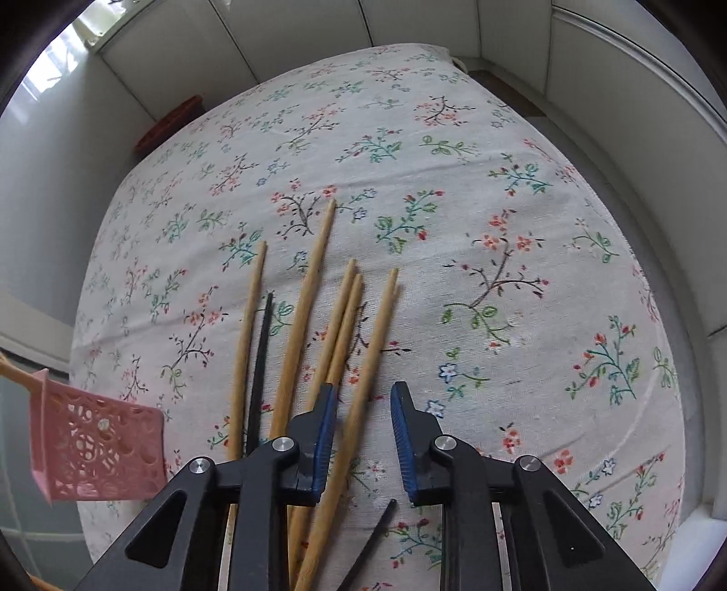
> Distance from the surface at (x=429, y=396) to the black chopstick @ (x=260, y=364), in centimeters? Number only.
9.2
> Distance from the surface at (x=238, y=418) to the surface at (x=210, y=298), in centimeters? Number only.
8.8
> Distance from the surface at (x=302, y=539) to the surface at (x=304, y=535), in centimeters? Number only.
0.3
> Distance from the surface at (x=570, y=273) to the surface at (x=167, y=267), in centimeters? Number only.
29.7
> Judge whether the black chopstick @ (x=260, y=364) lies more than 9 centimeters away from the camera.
yes
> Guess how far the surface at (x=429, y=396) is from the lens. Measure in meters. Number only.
0.121
